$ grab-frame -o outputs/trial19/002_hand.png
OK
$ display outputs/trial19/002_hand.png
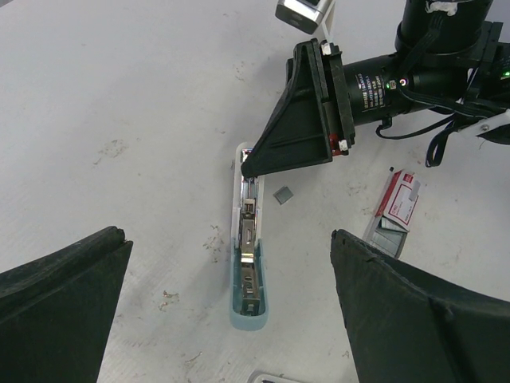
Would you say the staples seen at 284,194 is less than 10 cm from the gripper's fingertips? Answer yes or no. no
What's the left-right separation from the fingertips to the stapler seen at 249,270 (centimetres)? 1.3 cm to the right, more or less.
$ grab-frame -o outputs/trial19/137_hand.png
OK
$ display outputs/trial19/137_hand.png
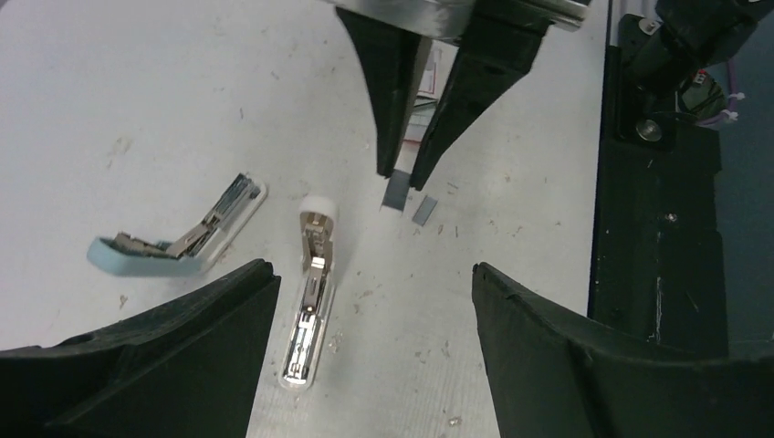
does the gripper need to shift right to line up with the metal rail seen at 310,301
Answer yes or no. no
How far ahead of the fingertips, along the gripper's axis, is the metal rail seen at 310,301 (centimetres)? About 8.4 cm.
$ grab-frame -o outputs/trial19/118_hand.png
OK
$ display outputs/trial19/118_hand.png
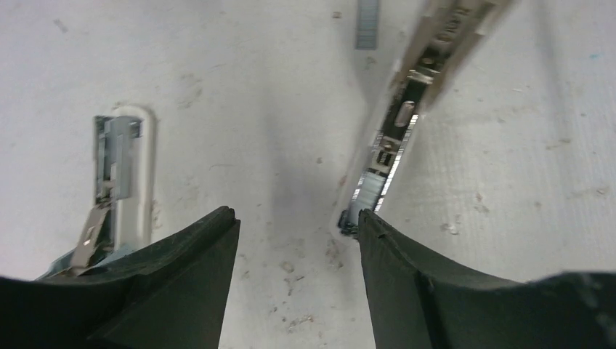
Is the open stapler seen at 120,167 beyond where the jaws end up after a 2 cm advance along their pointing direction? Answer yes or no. yes
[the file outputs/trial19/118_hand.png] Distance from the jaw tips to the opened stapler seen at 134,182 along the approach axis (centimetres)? About 5.3 cm along the axis.
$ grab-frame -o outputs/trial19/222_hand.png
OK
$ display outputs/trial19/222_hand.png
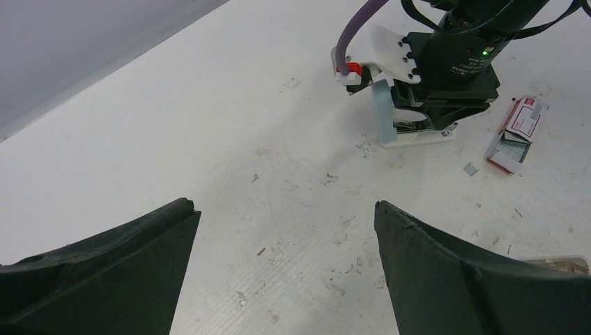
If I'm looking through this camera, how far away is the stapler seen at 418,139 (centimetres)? Estimated at 40.3 cm.
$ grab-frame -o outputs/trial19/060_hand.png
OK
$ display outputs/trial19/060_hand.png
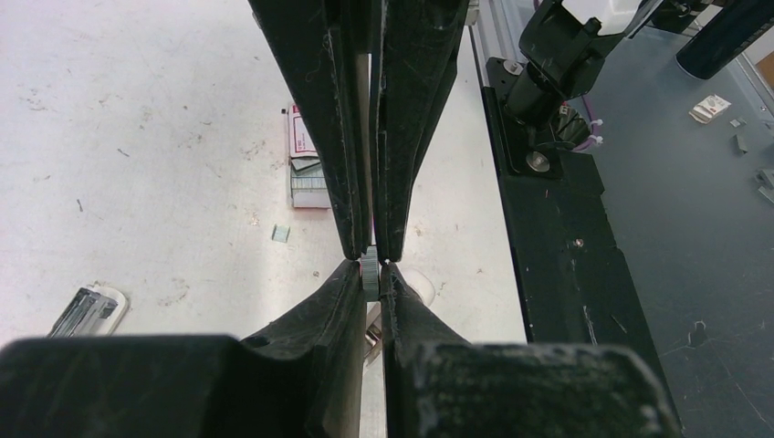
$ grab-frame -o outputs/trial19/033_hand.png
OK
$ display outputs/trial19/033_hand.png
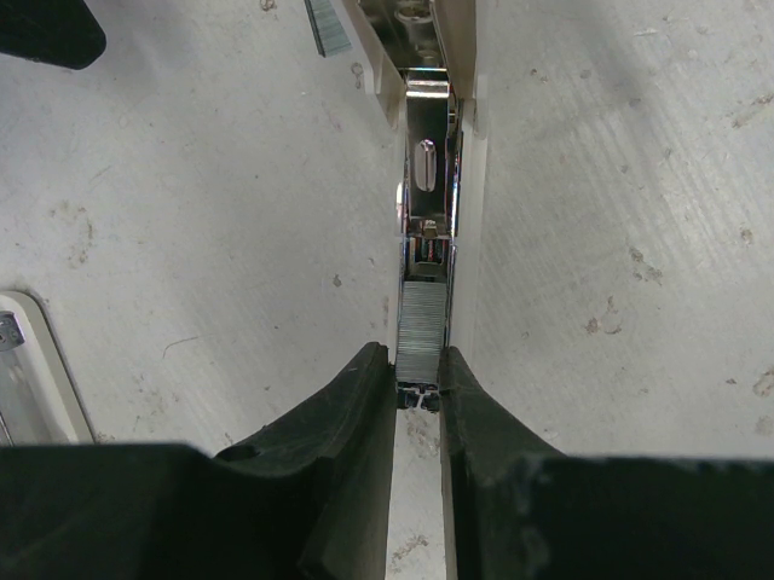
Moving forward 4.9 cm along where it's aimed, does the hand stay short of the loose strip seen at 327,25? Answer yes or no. yes
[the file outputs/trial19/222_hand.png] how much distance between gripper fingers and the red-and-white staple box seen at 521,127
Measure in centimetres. 40.6 cm, roughly.
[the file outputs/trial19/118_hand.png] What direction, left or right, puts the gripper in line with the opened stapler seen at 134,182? Left, I think.
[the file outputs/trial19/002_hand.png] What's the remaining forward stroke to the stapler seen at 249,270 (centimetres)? Roughly 5.7 cm ahead of the tips.
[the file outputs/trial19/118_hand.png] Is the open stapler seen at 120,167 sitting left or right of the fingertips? It's left for the open stapler seen at 120,167.
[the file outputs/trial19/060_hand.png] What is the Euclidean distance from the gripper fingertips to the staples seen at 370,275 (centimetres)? Something like 1.8 cm.
